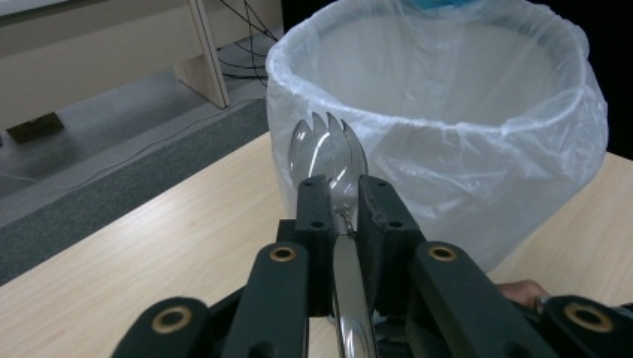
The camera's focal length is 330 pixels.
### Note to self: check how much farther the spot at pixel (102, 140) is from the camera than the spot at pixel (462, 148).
1.47 meters

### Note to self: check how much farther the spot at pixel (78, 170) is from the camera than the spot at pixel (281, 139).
1.26 meters

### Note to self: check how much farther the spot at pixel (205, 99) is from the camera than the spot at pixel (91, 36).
0.64 meters

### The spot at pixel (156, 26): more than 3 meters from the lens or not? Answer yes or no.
no

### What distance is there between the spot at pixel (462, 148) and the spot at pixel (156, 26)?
1.53 meters

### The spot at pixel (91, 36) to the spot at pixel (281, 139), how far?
1.39 meters

